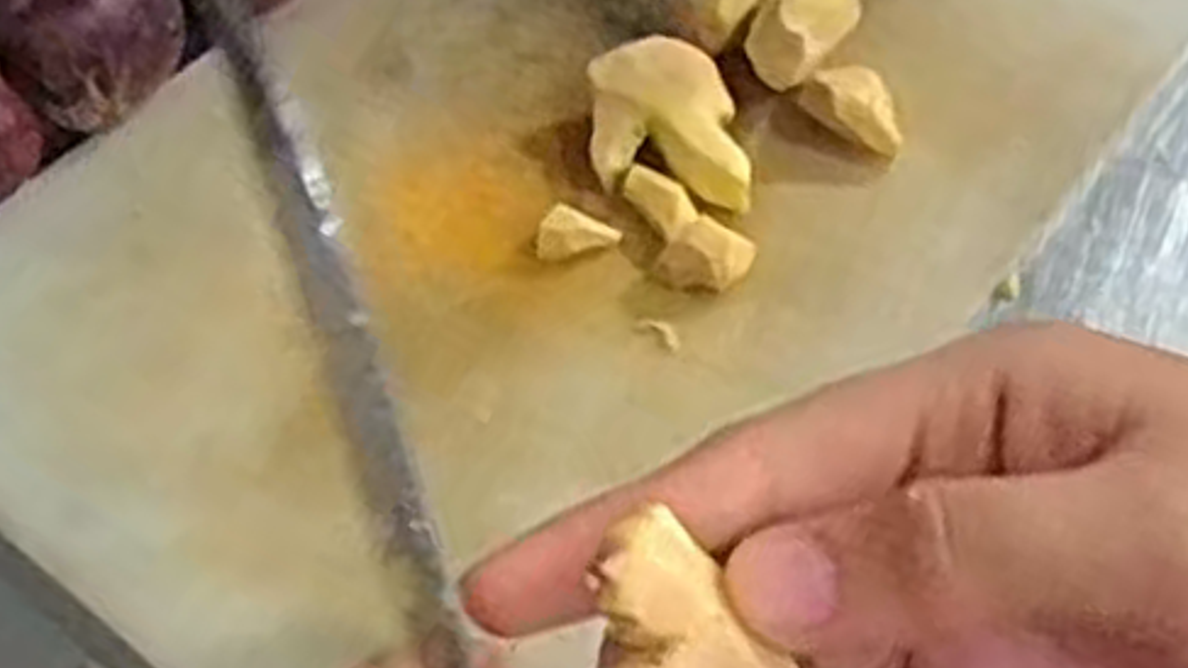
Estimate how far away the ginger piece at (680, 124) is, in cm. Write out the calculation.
Opposite edges: (699, 49), (700, 204)
True size ≈ 4.6 cm
Size in pixels = √((700 - 699)² + (204 - 49)²) = 155 px
Focal length ≈ 1660 px
Distance = focal length · true size / size in pixels = 1660 · 4.6 / 155 = 49.3 cm
